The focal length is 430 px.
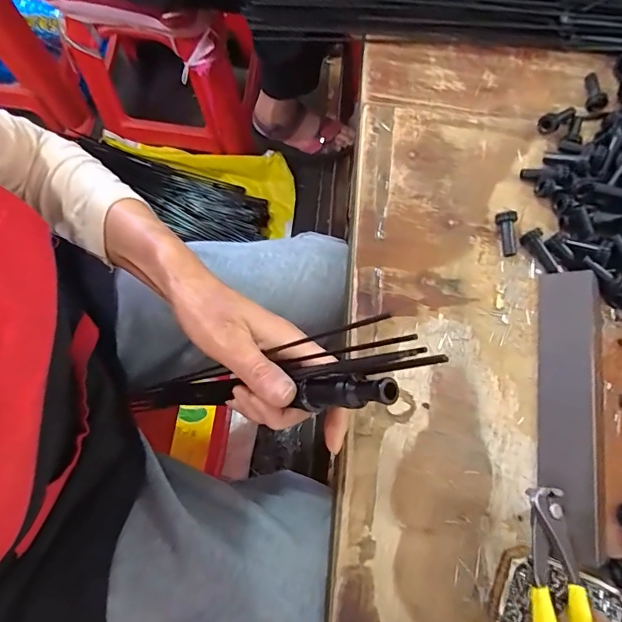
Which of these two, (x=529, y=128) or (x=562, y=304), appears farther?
(x=529, y=128)

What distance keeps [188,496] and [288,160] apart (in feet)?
3.04

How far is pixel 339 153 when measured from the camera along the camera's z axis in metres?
1.02

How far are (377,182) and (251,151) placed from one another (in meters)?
0.80

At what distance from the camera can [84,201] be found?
35.9 cm

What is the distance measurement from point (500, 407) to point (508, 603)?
13.7 centimetres

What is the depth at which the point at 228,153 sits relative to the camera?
3.669ft

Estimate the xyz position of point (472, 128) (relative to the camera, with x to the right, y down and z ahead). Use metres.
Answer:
(0.153, -0.173, 0.409)

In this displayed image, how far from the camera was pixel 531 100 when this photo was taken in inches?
16.31

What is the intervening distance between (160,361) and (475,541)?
0.34 meters

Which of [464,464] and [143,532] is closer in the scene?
[464,464]

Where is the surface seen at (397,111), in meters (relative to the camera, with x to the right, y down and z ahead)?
(0.082, -0.188, 0.409)

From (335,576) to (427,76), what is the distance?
44.6 cm

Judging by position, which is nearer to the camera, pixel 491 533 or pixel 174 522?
pixel 491 533

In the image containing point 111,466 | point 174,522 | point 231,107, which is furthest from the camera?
point 231,107

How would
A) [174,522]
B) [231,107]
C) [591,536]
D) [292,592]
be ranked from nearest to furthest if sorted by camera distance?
[591,536], [292,592], [174,522], [231,107]

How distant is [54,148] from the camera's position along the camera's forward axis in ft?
1.23

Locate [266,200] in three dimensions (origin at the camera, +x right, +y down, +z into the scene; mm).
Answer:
(-118, -295, 1156)

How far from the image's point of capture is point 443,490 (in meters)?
0.33

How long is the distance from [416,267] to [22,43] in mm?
1100

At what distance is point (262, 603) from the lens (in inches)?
13.87

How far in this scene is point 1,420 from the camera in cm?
24.5

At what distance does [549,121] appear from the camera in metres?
0.40
